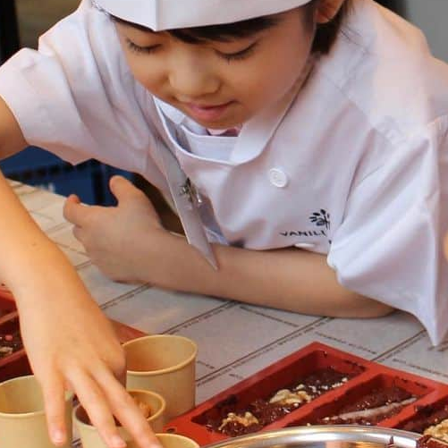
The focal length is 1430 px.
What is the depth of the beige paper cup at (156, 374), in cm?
118.2
